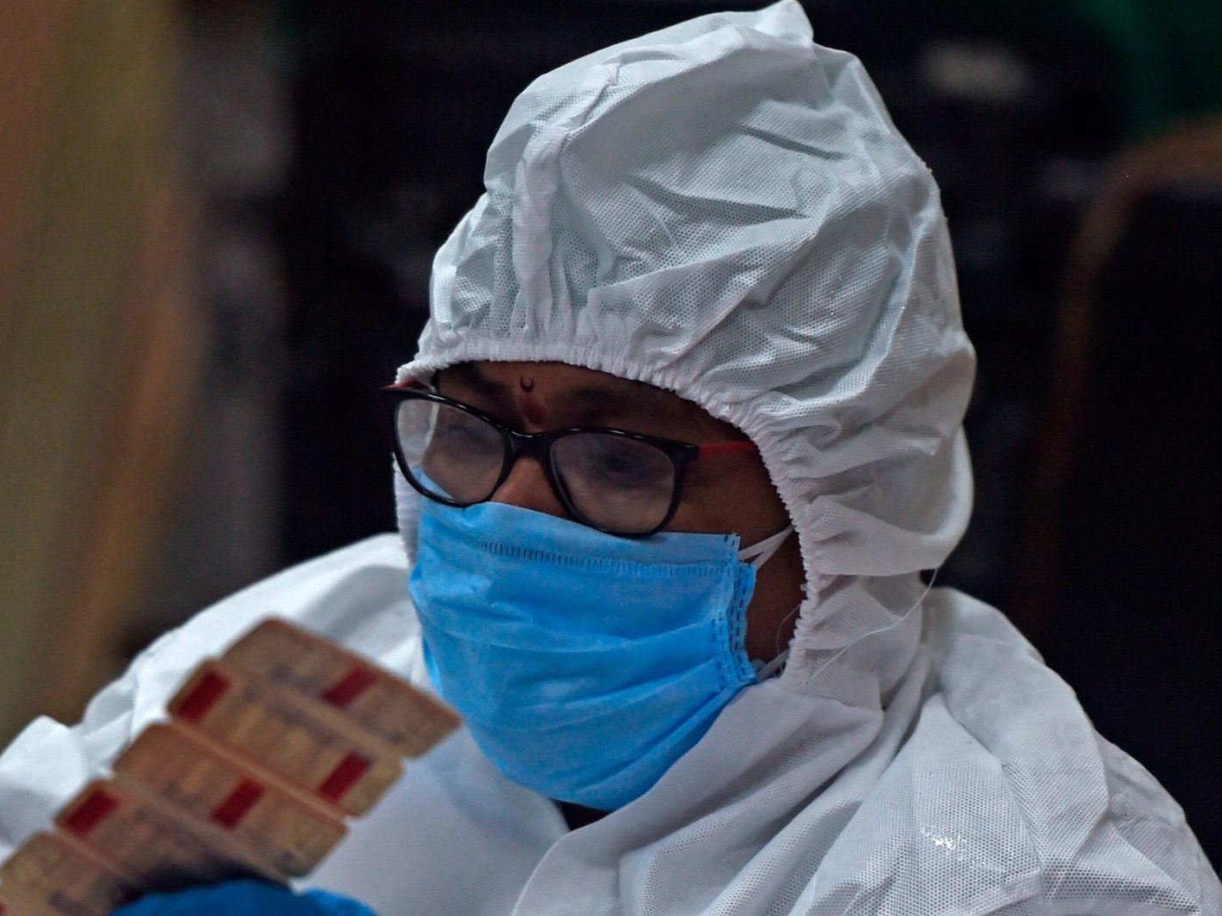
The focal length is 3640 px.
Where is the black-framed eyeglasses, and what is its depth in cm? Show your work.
Position in the image: (569, 463)
Endpoints: (391, 436), (755, 450)
Size in pixels = √((755 - 391)² + (450 - 436)²) = 364 px
Actual size ≈ 15.3 cm
Depth = focal length · actual size / size in pixels = 3640 · 15.3 / 364 = 153.0 cm
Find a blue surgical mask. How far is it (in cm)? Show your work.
Position in the image: (582, 642)
Endpoints: (413, 598), (751, 683)
Size in pixels = √((751 - 413)² + (683 - 598)²) = 349 px
Actual size ≈ 14.6 cm
Depth = focal length · actual size / size in pixels = 3640 · 14.6 / 349 = 152.3 cm
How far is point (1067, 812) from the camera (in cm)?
148.6
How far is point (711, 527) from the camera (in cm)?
153.9
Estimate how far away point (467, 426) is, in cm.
155.2
